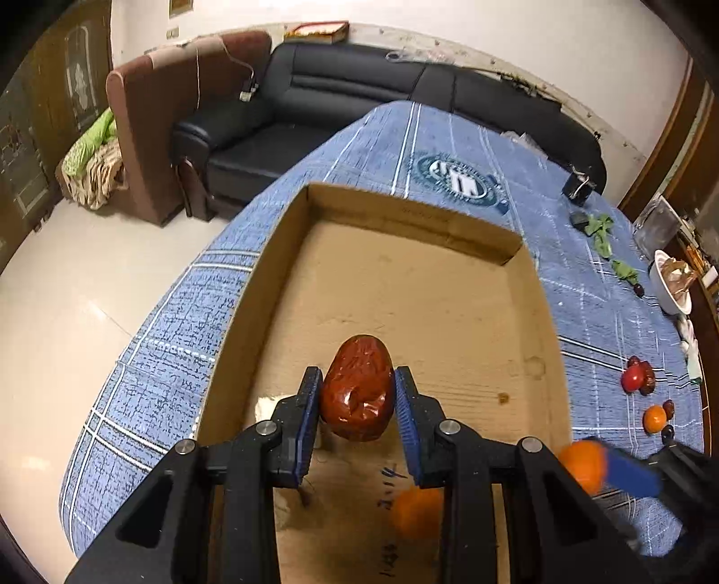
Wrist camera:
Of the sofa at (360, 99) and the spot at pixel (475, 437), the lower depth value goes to the spot at pixel (475, 437).
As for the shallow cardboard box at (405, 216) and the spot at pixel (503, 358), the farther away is the shallow cardboard box at (405, 216).
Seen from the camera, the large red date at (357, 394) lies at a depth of 0.102m.
